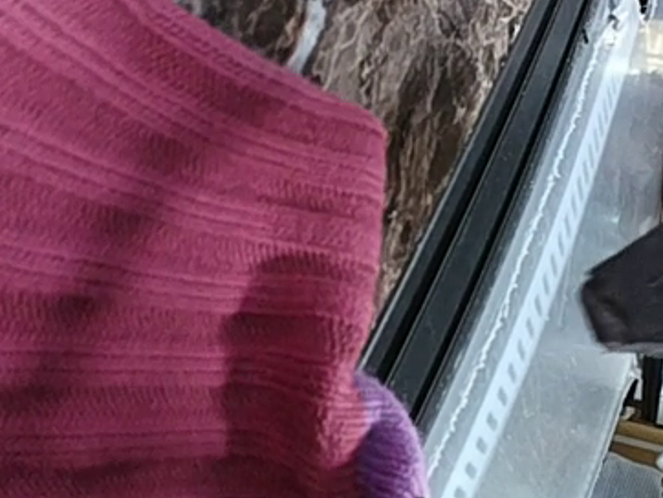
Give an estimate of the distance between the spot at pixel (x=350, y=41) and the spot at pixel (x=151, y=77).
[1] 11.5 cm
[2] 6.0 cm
2
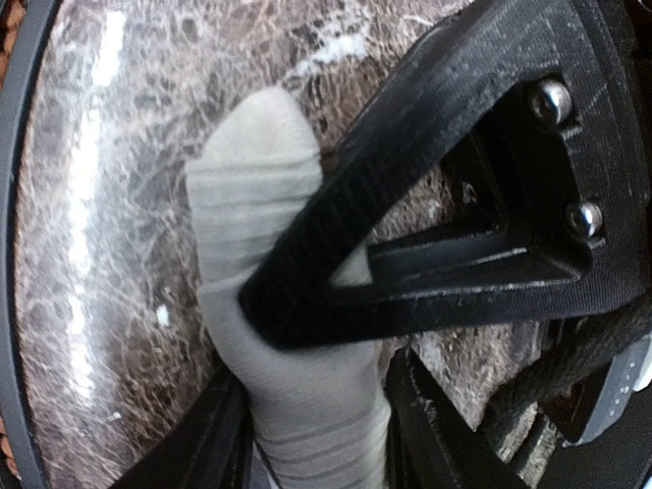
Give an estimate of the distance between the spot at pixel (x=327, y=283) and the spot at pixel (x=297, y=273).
0.6 cm.
